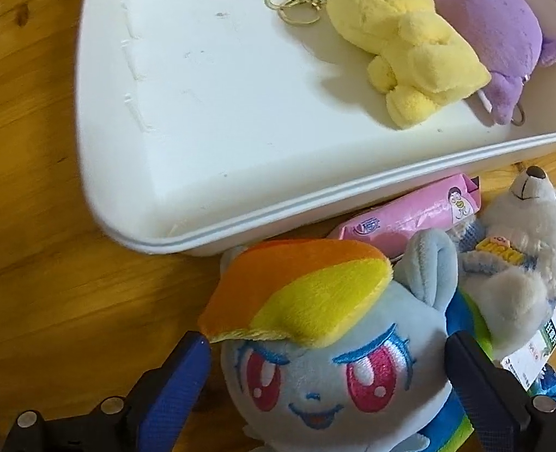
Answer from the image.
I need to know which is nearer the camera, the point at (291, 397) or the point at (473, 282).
Should be the point at (291, 397).
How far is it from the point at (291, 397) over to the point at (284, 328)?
The distance is about 2.2 cm.
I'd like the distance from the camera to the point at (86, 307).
The depth is 13.5 cm.
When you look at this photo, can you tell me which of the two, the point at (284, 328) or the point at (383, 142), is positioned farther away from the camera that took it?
The point at (383, 142), I'd say.
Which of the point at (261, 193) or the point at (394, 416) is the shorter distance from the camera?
The point at (394, 416), it seems.
